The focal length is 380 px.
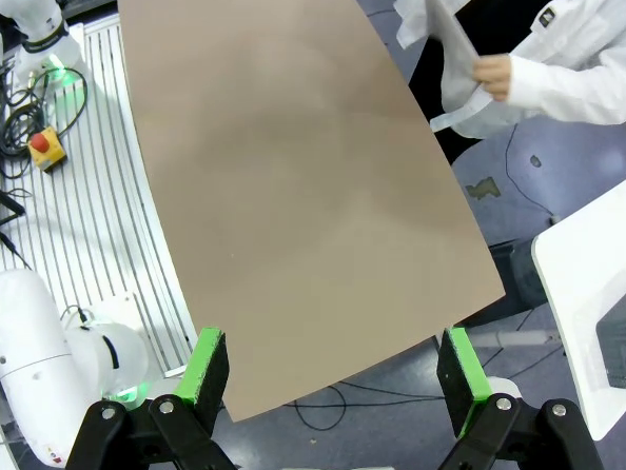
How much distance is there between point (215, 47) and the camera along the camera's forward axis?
30.03 inches

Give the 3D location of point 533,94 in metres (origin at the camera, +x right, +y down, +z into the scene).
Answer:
(0.368, -0.236, 0.533)

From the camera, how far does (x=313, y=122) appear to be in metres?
0.75

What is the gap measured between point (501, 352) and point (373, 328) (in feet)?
4.34

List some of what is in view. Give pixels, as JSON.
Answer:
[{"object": "towel", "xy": [447, 55]}]

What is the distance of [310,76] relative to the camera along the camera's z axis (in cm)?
78.2

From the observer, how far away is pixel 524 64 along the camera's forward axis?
521 mm

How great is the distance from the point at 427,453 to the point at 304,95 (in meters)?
1.57

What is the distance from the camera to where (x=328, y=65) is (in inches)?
31.42

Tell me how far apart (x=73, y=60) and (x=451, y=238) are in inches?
41.73

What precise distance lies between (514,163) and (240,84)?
177.1 cm

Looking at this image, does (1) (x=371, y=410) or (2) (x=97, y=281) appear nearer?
(2) (x=97, y=281)

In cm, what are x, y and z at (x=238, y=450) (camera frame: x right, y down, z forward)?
(-31.0, 88.6, 138.0)

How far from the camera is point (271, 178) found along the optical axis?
2.323ft

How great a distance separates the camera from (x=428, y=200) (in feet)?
2.48

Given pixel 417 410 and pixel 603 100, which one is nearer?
pixel 603 100

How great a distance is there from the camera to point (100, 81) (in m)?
0.84
